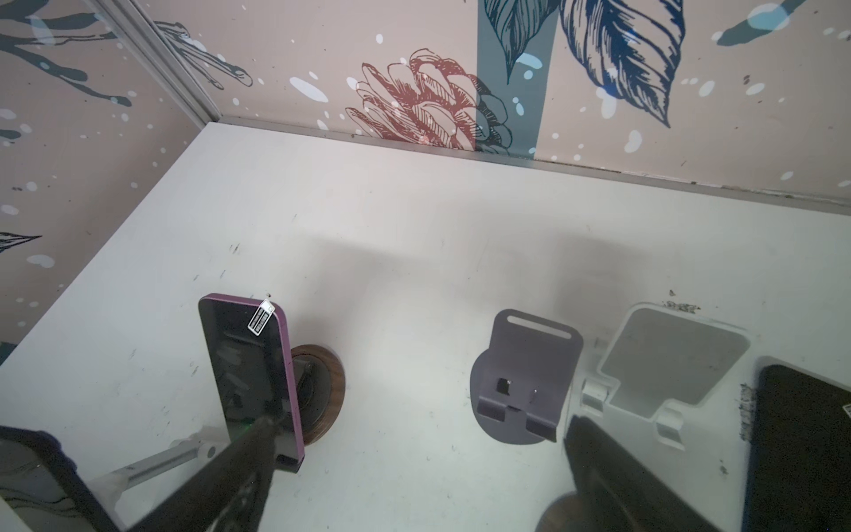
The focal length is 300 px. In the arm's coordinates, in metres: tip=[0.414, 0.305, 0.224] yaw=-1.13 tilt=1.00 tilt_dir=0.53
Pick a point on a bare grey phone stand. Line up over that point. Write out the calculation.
Bare grey phone stand: at (521, 373)
Spot straight below the gripper: (455, 445)
Offset right in the picture ≈ 0.055 m
Offset up in the picture ≈ 0.042 m
Picture right, in the arm's axes = (cos(yaw), sin(yaw)) = (cos(-1.13), sin(-1.13)) = (0.427, -0.904)
Picture up, in the arm's axes = (-sin(yaw), cos(yaw)) = (0.904, 0.427)
Move = offset right × picture right + offset up × picture up = 0.055 × (0.427, -0.904) + 0.042 × (0.904, 0.427) = (0.061, -0.032) m
Goal = tip + move = (0.414, 0.305) + (0.061, -0.032) = (0.475, 0.273) m
Distance to move = √(0.061² + (-0.032)²) = 0.069 m
Lined up to begin with (within 0.02 m)? 0.069 ≥ 0.02, so no
